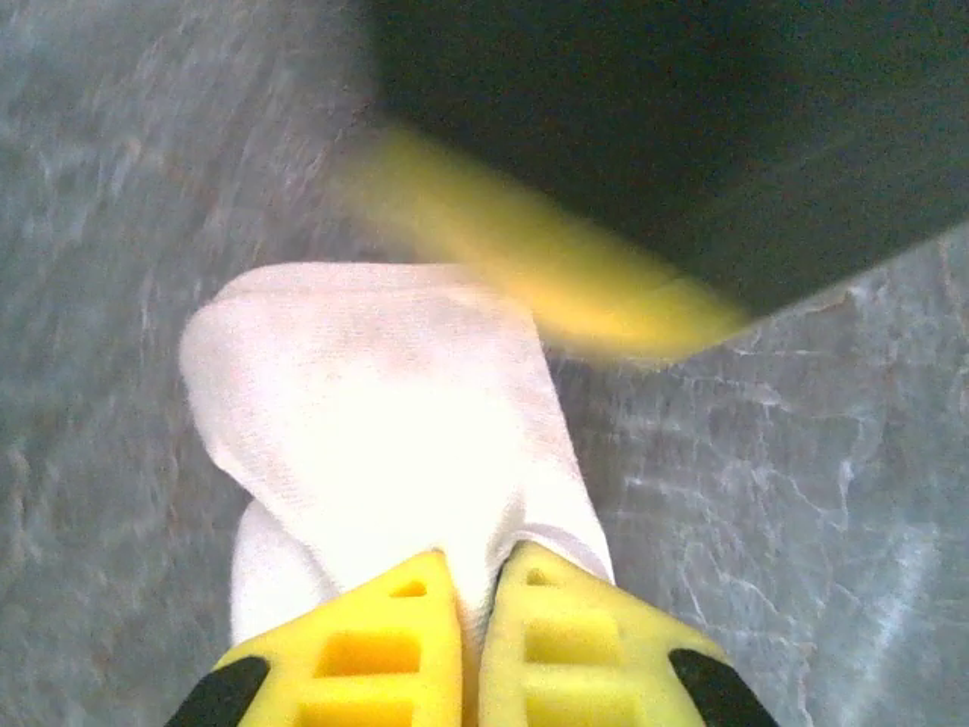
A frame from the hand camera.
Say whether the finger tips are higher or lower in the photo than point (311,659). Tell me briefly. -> In the photo, the finger tips appear higher than point (311,659).
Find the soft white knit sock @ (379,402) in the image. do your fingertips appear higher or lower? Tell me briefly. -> The fingertips are lower in the image.
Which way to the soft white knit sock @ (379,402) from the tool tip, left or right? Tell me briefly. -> Left.
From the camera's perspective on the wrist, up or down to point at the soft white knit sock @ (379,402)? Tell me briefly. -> The answer is up.
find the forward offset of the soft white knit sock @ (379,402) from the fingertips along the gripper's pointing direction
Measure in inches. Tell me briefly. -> 0.6 inches in the pointing direction.
